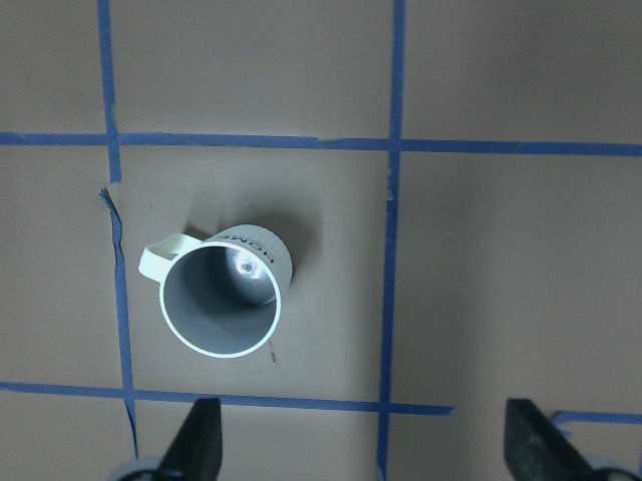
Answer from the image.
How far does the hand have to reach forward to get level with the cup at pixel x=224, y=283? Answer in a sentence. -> In the pointing direction, the distance still to close between the jaws and the cup at pixel x=224, y=283 is 21.1 centimetres.
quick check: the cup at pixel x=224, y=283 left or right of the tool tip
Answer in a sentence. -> To bring the tool in line with the cup at pixel x=224, y=283, nudge it left.
